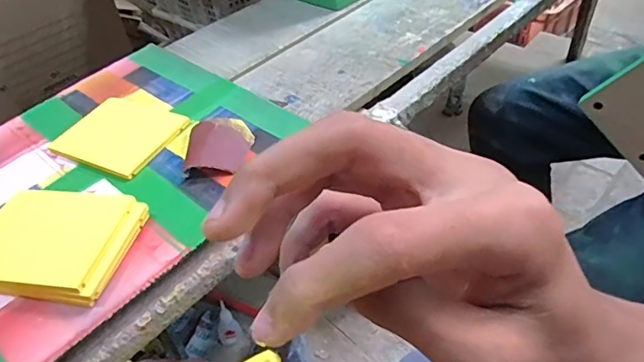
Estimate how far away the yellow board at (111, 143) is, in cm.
62.7
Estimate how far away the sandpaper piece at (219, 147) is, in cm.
56.7
